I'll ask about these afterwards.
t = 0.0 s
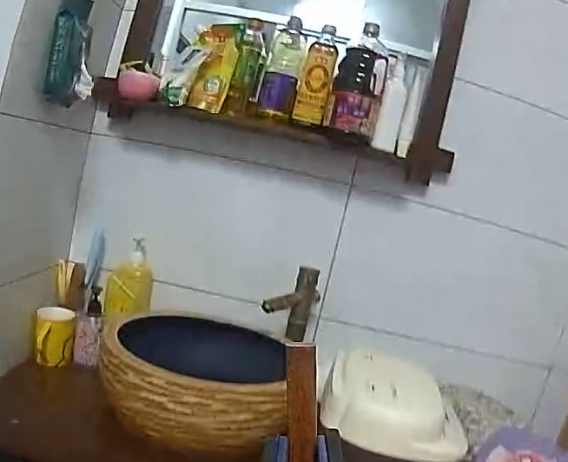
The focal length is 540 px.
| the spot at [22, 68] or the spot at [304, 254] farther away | The spot at [304, 254]. |
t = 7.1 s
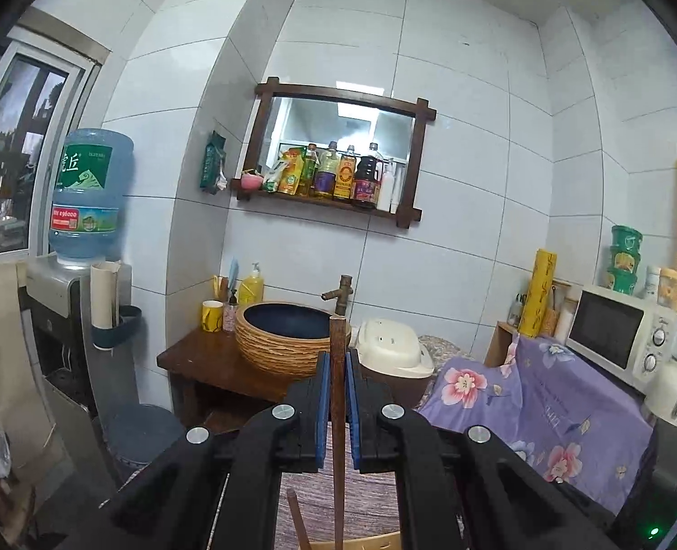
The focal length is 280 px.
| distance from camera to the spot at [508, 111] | 1004 mm. |
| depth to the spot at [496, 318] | 1145 mm. |
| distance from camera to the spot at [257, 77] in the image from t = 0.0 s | 1062 mm. |
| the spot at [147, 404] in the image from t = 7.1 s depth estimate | 775 mm. |
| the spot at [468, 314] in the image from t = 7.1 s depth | 1146 mm. |
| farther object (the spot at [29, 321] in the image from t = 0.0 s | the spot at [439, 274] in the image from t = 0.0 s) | The spot at [439, 274] in the image from t = 0.0 s. |
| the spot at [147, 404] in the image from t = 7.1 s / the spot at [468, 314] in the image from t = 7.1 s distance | 1388 mm. |
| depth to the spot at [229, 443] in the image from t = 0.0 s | 767 mm. |
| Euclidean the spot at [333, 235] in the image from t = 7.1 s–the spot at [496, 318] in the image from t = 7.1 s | 844 mm. |
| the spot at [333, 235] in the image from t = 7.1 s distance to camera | 1113 mm. |
